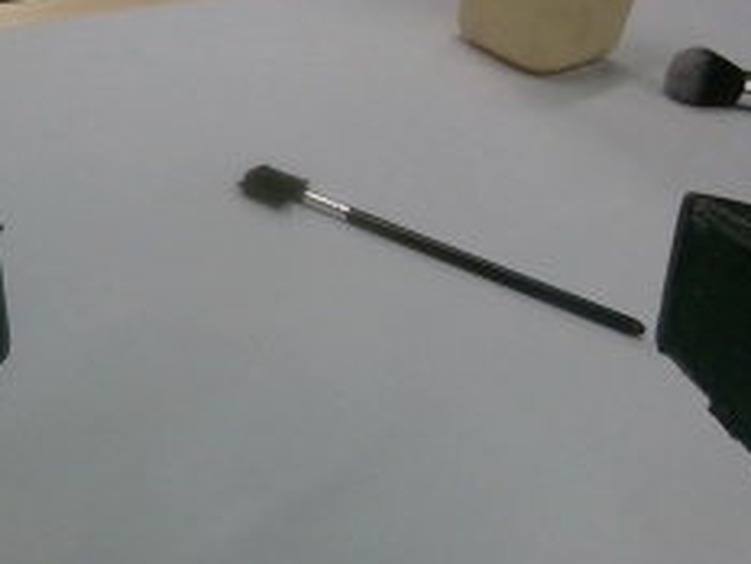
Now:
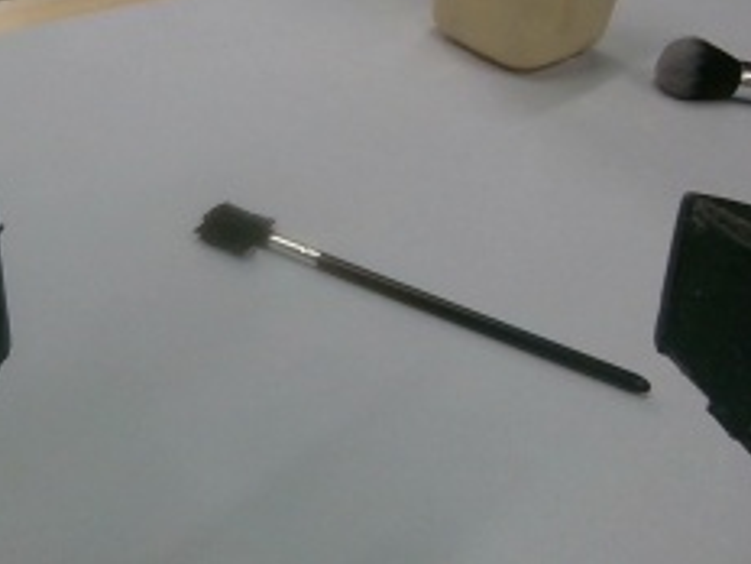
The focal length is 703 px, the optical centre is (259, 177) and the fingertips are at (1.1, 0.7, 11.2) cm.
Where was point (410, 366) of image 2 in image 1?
[430, 304]
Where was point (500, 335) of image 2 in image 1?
[512, 283]
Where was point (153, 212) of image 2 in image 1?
[196, 172]
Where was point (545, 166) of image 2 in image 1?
[559, 154]
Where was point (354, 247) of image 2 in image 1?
[381, 205]
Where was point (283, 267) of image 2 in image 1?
[316, 219]
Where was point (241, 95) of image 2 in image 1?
[278, 80]
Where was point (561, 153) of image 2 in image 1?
[574, 144]
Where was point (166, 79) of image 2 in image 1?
[208, 64]
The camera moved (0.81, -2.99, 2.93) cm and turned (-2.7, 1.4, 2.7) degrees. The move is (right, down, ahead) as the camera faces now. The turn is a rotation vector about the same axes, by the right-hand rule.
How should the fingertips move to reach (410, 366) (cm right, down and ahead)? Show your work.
Match in image 1: (430, 304)
Lens distortion: small
Corrected for the turn = (430, 304) rotated by (2.7, -1.4, -2.7) degrees = (416, 262)
Parallax in y = 262 - 366 = -104 px
Pixels from centre = 262 - 177 = 85 px
Depth = (focal length * move down - pixels from centre * move ahead) / parallax = (703 * (-2.99) - 85 * 2.93) / (-104) = (-2101.97 - 249.05) / (-104) = -2351.02 / (-104) = 22.6 cm
Right of the camera = (x - centre x) * depth / focal length = (410 - 259) * 22.6 / 703 = 4.9 cm
Down from the camera = (y - centre y) * depth / focal length = (366 - 177) * 22.6 / 703 = 6.1 cm
From the fingertips = (right, down, depth) - fingertips = (4.9, 6.1, 22.6) - (1.1, 0.7, 11.2) = (3.8, 5.4, 11.4) cm
Between the fingers? no
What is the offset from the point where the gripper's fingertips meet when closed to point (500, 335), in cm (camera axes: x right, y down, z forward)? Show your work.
Match in image 1: (512, 283)
Lens distortion: small
Corrected for the turn = (512, 283) rotated by (2.7, -1.4, -2.7) degrees = (495, 237)
Parallax in y = 237 - 335 = -98 px
Pixels from centre = 237 - 177 = 60 px
Depth = (focal length * move down - pixels from centre * move ahead) / parallax = (703 * (-2.99) - 60 * 2.93) / (-98) = (-2101.97 - 175.8) / (-98) = -2277.77 / (-98) = 23.2 cm
Right of the camera = (x - centre x) * depth / focal length = (500 - 259) * 23.2 / 703 = 8.0 cm
Down from the camera = (y - centre y) * depth / focal length = (335 - 177) * 23.2 / 703 = 5.2 cm
From the fingertips = (right, down, depth) - fingertips = (8.0, 5.2, 23.2) - (1.1, 0.7, 11.2) = (6.9, 4.5, 12.0) cm
Between the fingers? no
